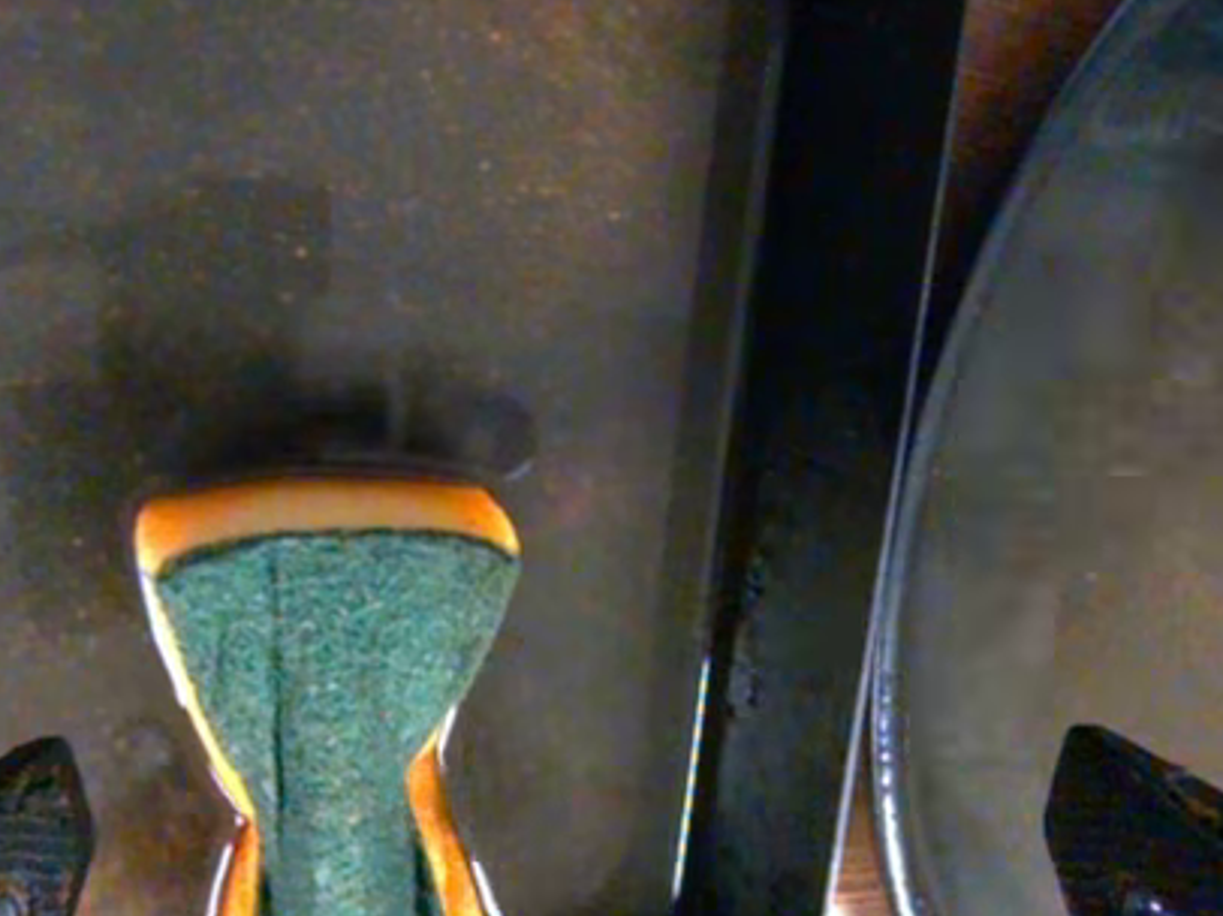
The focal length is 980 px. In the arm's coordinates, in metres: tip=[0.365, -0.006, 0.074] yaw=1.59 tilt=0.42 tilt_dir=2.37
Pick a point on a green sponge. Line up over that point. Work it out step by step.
Green sponge: pixel (335, 625)
Where the gripper would land: (467, 624)
Gap right in the image ≈ -0.018 m
Gap up in the image ≈ 0.002 m
Image right, in the arm's axes = (cos(yaw), sin(yaw)) = (cos(1.59), sin(1.59)) = (-0.019, 1.000)
Image up, in the arm's axes = (-sin(yaw), cos(yaw)) = (-1.000, -0.019)
Move = gap right * image right + gap up * image up = -0.018 * (-0.019, 1.000) + 0.002 * (-1.000, -0.019) = (-0.002, -0.018) m
New position = tip + move = (0.365, -0.006) + (-0.002, -0.018) = (0.363, -0.024) m
Length of the move = sqrt((-0.002)^2 + (-0.018)^2) = 0.018 m
Lined up before the move (within 0.02 m)? 0.018 < 0.02, so yes
